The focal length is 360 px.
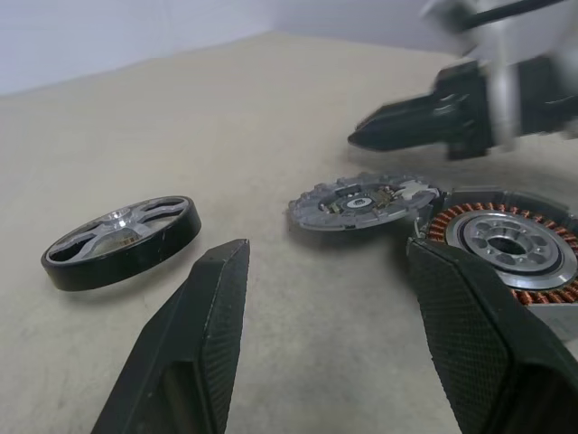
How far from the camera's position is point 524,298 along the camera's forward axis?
149 mm

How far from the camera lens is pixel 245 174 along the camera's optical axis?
0.973ft

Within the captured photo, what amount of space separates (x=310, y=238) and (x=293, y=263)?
0.02 meters

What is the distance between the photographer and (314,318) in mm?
171

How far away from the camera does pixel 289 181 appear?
282mm

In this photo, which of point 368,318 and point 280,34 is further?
point 280,34

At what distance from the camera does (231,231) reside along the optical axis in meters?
0.23

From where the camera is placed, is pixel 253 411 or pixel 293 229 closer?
pixel 253 411

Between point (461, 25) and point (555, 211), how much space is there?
0.11m

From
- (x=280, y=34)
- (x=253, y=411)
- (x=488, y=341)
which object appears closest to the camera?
(x=488, y=341)

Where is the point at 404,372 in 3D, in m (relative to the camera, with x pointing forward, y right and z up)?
(0.145, 0.047, -0.062)

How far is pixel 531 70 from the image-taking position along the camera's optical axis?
0.671 ft

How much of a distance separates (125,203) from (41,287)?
86 mm

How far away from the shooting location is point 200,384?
0.06 m

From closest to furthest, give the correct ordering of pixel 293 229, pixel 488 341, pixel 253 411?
1. pixel 488 341
2. pixel 253 411
3. pixel 293 229

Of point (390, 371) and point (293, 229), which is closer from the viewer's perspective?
point (390, 371)

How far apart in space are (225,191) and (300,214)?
8.4 cm

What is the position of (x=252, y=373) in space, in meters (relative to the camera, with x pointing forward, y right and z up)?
(0.150, -0.016, -0.065)

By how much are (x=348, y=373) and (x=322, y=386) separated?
12 millimetres

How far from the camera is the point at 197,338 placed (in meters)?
0.06

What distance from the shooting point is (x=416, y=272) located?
0.10 meters

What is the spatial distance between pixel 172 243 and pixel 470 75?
0.20m

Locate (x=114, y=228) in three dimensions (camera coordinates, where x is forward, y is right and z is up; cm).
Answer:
(21.4, -10.5, -0.5)
